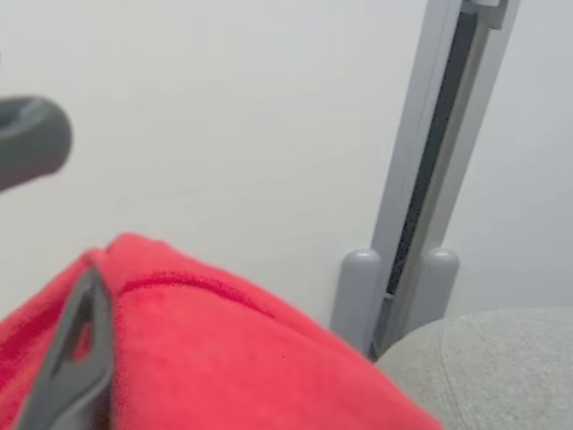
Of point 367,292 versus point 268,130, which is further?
point 367,292

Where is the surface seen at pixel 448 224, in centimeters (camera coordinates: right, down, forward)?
(16.2, 1.2, 67.9)

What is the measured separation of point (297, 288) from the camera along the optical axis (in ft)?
2.24

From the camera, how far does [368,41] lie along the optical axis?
0.57m

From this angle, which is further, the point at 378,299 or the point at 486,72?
the point at 378,299

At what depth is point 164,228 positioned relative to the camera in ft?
2.04

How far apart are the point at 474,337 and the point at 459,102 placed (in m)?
0.28

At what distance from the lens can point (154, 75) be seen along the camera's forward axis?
0.54 m

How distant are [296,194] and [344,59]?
0.14 meters

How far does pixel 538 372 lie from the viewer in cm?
35.8

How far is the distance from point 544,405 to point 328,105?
0.33m

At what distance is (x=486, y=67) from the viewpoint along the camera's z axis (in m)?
0.60

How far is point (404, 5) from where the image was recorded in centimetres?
55.7

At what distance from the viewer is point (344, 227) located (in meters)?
0.65

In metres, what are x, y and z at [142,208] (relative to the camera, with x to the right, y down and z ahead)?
(-0.147, -0.007, 0.604)

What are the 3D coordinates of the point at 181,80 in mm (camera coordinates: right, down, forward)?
(-97, -125, 551)

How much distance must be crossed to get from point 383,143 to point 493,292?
0.767 feet

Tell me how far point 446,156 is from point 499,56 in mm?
100

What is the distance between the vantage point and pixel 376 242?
2.201 ft
